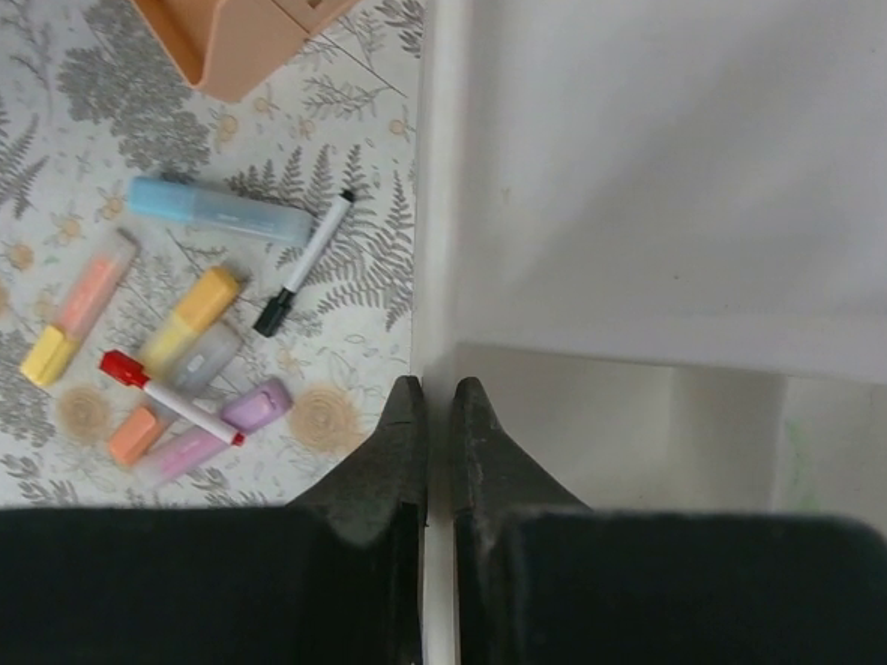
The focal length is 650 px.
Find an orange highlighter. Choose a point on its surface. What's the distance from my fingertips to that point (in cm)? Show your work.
Where the fingertips would meet: pixel (442, 392), depth ≈ 14.9 cm
Orange highlighter: pixel (92, 290), depth ≈ 42.0 cm
Ahead = object depth - fingertip depth = 42.0 - 14.9 = 27.1 cm
Right of the fingertips ≈ -22.9 cm
Down from the fingertips ≈ -3.2 cm
Distance = sqrt(ahead^2 + right^2 + down^2) = sqrt(27.1^2 + (-22.9)^2 + (-3.2)^2) = 35.6 cm
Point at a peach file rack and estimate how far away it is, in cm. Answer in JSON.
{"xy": [234, 0], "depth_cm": 31.5}
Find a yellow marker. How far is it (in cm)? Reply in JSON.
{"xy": [216, 288], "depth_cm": 40.1}
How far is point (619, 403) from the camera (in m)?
0.21
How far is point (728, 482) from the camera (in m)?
0.22
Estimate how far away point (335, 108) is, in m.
0.40
